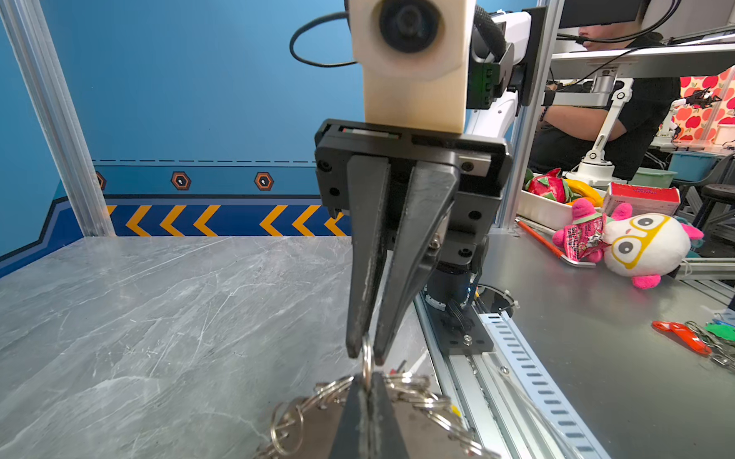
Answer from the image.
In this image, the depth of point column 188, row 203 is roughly 69.2 cm.
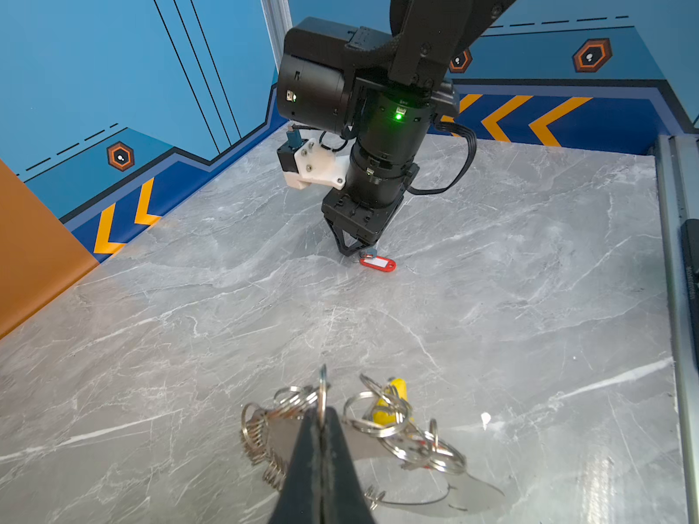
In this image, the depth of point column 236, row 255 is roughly 43.8 cm.
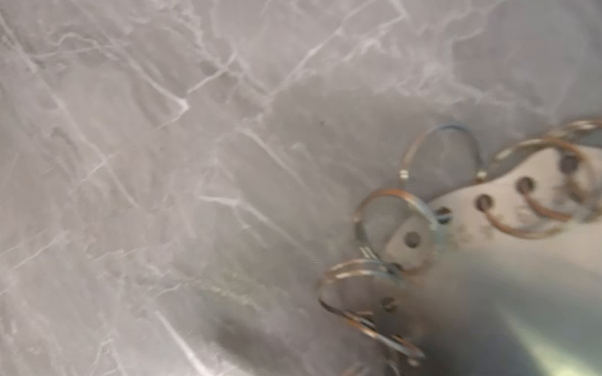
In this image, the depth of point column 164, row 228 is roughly 12.8 cm.
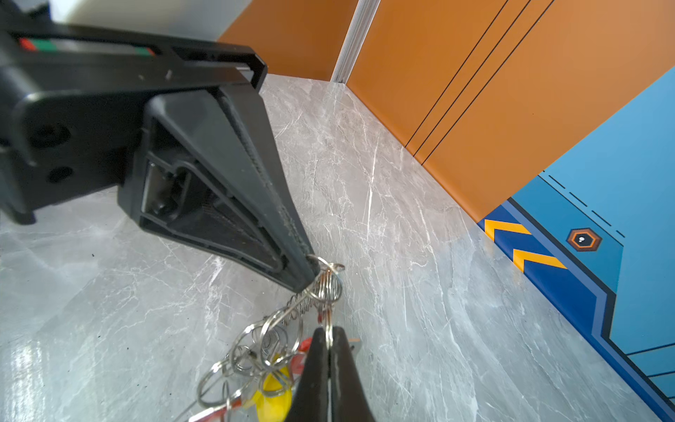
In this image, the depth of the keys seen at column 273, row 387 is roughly 21.4 cm.
